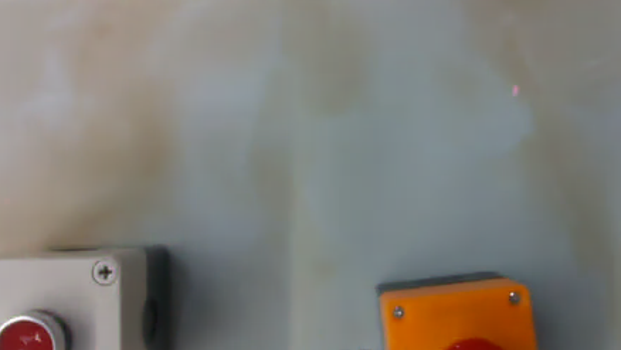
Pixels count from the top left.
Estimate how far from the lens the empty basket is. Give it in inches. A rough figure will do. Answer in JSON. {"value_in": null}
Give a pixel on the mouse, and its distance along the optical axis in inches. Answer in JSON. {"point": null, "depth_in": null}
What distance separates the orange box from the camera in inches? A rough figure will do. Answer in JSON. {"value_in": 12}
